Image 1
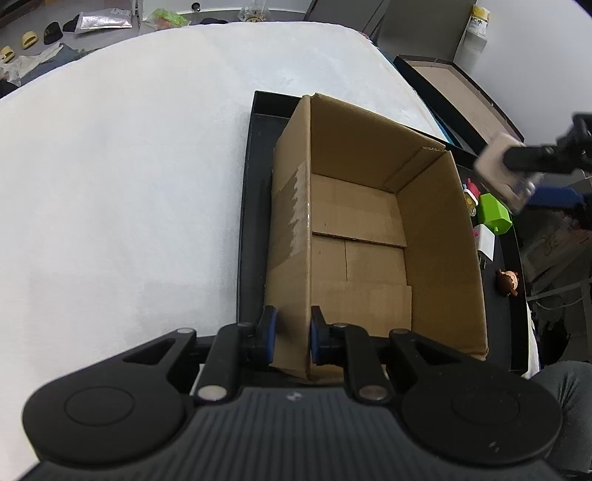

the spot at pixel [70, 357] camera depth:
16 cm
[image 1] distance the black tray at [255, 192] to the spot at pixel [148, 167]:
11 cm
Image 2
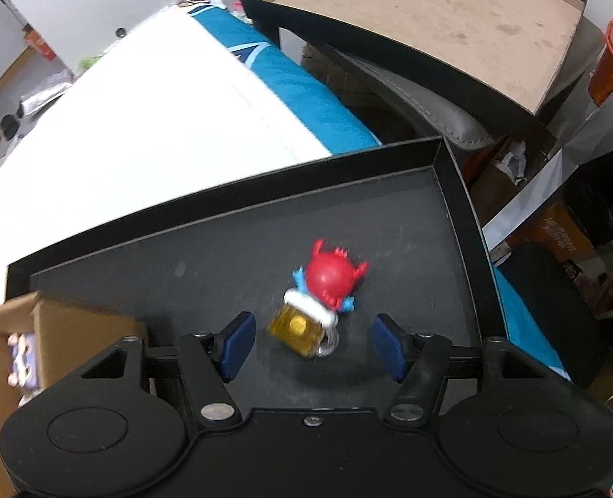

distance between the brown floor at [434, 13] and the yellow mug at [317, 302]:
34 cm
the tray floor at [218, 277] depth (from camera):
21 cm
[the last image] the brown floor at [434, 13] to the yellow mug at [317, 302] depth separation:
11 cm
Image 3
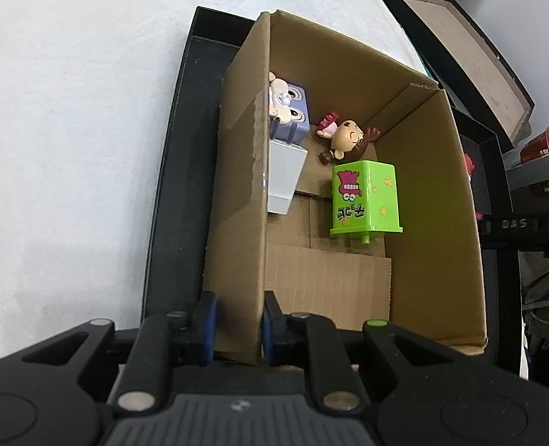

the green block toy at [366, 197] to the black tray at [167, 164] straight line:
14 cm
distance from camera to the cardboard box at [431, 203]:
24 cm
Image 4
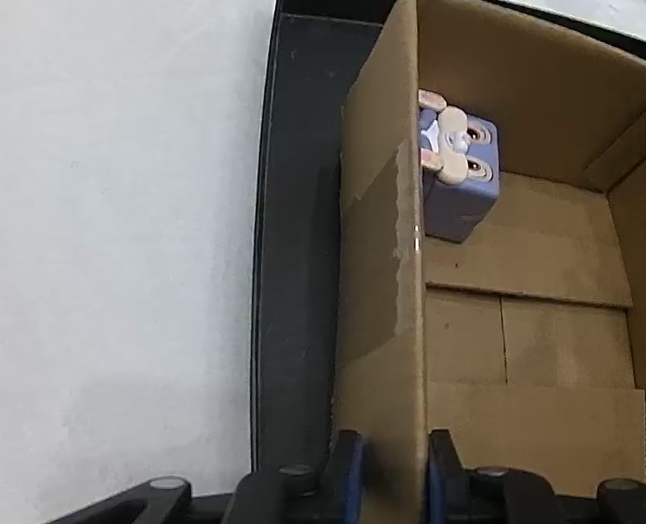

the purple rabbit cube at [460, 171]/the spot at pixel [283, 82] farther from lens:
the spot at pixel [283, 82]
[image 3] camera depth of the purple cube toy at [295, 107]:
24 cm
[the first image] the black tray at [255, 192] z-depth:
26 cm
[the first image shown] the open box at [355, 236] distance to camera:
25 cm
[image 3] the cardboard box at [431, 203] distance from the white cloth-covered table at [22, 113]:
31 cm
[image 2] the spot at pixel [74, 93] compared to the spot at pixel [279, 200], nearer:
the spot at pixel [279, 200]
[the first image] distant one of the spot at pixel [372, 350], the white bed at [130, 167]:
the white bed at [130, 167]
